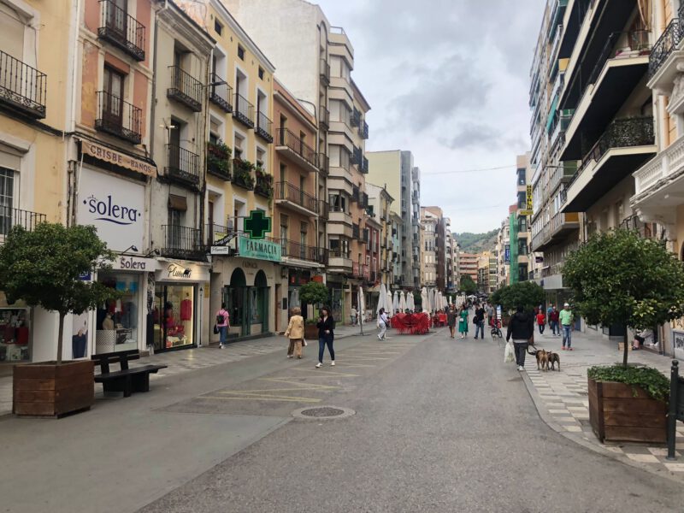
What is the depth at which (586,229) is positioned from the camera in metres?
29.7

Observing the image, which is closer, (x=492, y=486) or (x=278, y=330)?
(x=492, y=486)

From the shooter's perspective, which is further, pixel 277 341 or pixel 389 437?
pixel 277 341

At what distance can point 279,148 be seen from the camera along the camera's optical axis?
30.3 metres

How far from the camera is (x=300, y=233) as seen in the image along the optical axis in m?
34.4

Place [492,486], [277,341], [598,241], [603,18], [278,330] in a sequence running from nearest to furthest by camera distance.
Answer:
[492,486], [598,241], [603,18], [277,341], [278,330]

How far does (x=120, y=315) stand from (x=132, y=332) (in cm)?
79

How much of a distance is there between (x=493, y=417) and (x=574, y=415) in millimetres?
1304

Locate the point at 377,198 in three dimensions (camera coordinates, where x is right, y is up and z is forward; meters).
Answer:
(3.96, 6.44, 59.19)

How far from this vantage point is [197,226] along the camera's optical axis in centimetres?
2205

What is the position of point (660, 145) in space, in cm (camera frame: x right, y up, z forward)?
(1026, 357, 1708)

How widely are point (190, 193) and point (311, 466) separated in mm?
17613

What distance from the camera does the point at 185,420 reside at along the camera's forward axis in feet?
26.7

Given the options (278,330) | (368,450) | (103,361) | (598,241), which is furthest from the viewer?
(278,330)

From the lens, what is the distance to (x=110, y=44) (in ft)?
54.9

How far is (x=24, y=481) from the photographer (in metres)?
5.31

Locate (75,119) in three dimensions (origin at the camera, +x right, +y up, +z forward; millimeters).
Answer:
(-7755, 3996, 15438)

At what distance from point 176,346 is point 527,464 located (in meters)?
17.0

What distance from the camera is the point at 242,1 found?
125 feet

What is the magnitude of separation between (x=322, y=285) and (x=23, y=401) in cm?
2055

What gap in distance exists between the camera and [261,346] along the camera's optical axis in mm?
22109

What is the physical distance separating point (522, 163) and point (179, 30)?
219 feet
